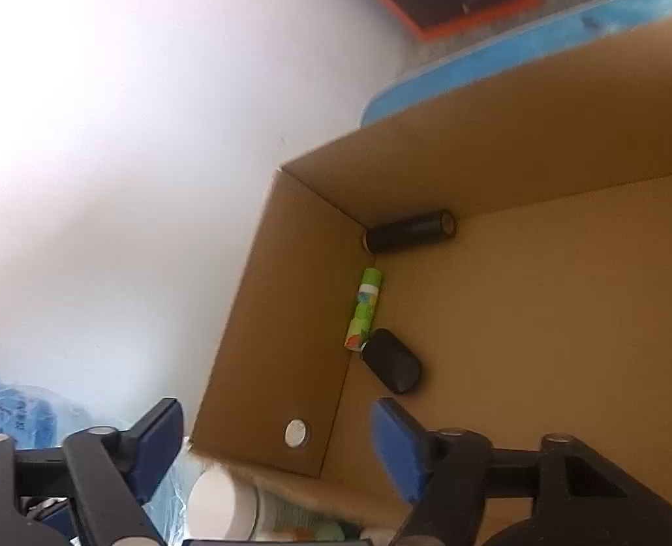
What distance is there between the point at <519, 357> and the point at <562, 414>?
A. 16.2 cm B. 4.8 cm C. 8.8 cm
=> B
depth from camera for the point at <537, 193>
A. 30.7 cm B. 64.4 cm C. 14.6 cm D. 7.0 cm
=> A
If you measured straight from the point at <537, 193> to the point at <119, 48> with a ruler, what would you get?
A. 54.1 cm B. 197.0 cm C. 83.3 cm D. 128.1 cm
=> C
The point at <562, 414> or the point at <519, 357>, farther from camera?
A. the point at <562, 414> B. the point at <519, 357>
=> B
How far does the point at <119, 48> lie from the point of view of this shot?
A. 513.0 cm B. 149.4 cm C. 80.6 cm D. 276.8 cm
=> C
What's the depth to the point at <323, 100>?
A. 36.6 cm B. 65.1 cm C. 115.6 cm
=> C
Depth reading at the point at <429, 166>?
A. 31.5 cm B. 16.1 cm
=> A
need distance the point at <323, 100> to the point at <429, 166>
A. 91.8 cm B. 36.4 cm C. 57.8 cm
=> A
